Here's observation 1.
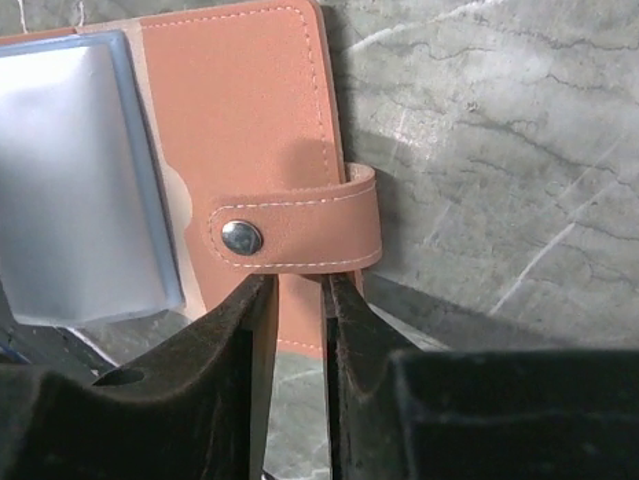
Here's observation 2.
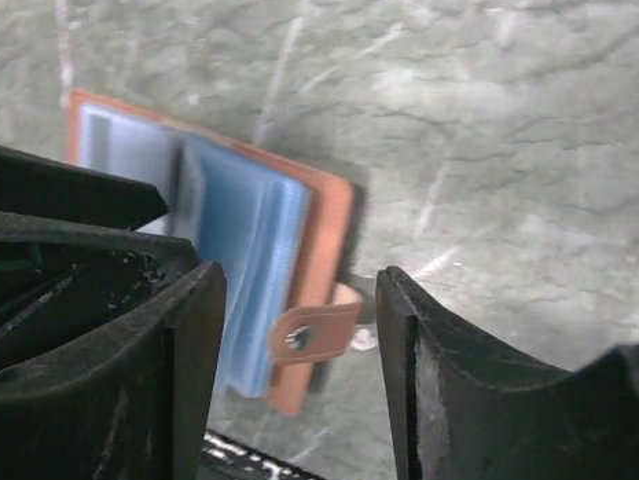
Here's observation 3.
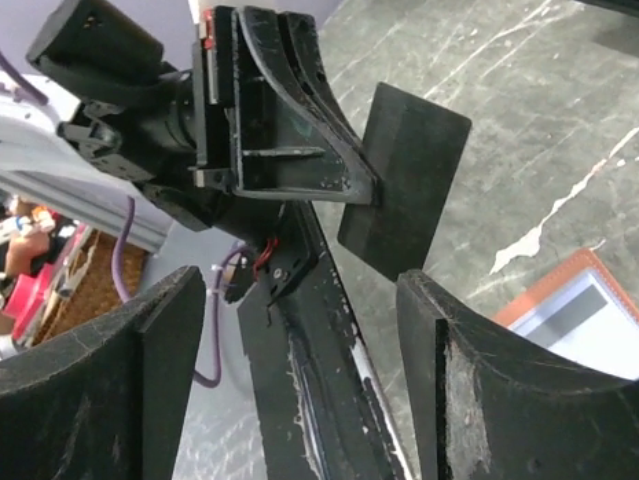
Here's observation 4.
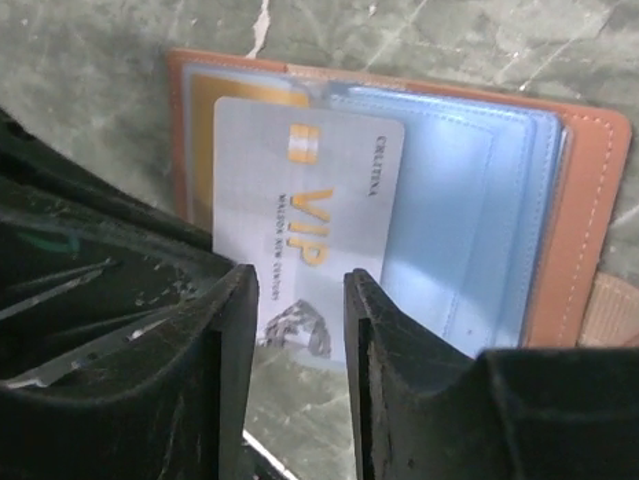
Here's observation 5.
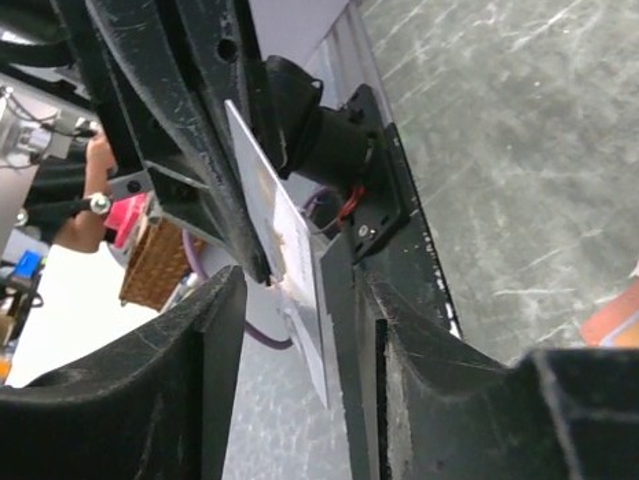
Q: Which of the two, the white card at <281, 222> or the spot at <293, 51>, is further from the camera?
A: the spot at <293, 51>
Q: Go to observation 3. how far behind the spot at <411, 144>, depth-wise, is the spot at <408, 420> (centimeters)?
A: roughly 9.0 centimetres
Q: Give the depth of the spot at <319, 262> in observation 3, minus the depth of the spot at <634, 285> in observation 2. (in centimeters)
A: 30.1 centimetres
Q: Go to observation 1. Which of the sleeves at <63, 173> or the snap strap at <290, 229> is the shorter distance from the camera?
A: the snap strap
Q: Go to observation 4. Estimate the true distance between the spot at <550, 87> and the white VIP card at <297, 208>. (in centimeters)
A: roughly 7.8 centimetres
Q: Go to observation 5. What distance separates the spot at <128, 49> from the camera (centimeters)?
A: roughly 18.0 centimetres
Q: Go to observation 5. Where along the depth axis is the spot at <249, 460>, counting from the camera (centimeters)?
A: roughly 50.4 centimetres
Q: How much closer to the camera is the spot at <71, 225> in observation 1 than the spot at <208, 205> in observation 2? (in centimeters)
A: 4.6 centimetres
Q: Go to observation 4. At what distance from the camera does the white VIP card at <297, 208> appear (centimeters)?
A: roughly 16.6 centimetres
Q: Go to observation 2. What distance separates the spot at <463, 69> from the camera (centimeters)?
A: roughly 17.6 centimetres
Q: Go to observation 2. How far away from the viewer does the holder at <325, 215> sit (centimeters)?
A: roughly 20.6 centimetres
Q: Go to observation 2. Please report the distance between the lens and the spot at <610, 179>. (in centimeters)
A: roughly 16.4 centimetres
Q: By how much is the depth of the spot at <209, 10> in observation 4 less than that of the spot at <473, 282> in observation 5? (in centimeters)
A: 14.7 centimetres
